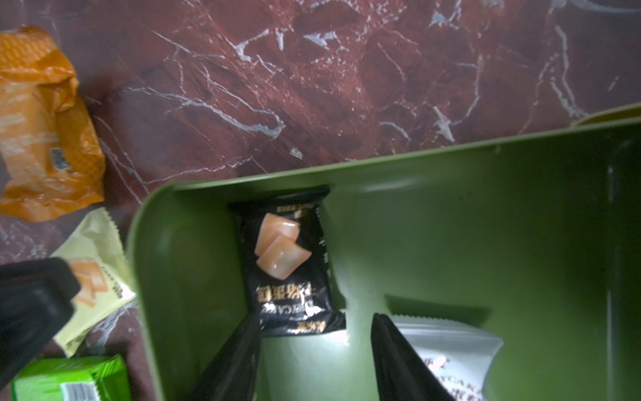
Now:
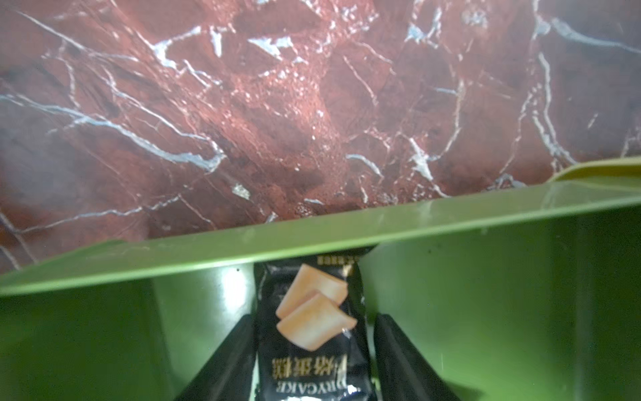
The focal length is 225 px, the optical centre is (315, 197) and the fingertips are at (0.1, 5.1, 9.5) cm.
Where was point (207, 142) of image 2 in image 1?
[271, 116]
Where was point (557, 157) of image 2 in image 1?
[576, 118]
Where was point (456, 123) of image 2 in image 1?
[476, 92]
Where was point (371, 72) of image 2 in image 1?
[400, 53]
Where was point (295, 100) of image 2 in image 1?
[339, 80]
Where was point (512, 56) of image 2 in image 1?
[528, 30]
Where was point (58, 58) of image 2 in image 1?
[173, 60]
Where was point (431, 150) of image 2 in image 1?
[453, 116]
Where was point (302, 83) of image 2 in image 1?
[344, 66]
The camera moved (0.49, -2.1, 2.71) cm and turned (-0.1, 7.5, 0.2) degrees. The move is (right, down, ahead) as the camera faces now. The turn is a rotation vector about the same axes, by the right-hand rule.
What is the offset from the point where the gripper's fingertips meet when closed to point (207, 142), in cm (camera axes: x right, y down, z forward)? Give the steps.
In image 1: (271, 116)
Lens distortion: small
Without the rotation = (271, 116) rotated by (0.1, -7.5, -0.2) degrees = (239, 113)
Disparity in x = 239 - 207 = 32 px
Pixels from centre = 239 - 315 = -76 px
Depth = (focal length × move right - pixels from centre × move ahead) / disparity = (225 × 0.49 - (-76) × 2.71) / 32 = (110.25 - (-205.96)) / 32 = 316.21 / 32 = 9.9 cm
Right of the camera ≈ -4.7 cm
Down from the camera ≈ -2.2 cm
Offset = (right, down, depth) - fingertips = (-4.7, -2.2, 9.9) - (0.1, 5.1, 9.5) = (-4.8, -7.3, 0.4) cm
Between the fingers? no
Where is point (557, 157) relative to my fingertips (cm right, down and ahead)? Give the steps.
In image 1: (576, 118)
Lens distortion: small
Without the rotation = (576, 118) rotated by (0.1, -7.5, -0.2) degrees = (516, 127)
Disparity in x = 516 - 557 = -41 px
Pixels from centre = 516 - 315 = 201 px
Depth = (focal length × move right - pixels from centre × move ahead) / disparity = (225 × 0.49 - 201 × 2.71) / (-41) = (110.25 - 544.71) / (-41) = -434.46 / (-41) = 10.6 cm
Right of the camera ≈ 11.5 cm
Down from the camera ≈ -1.7 cm
Offset = (right, down, depth) - fingertips = (11.5, -1.7, 10.6) - (0.1, 5.1, 9.5) = (11.4, -6.8, 1.1) cm
Between the fingers? no
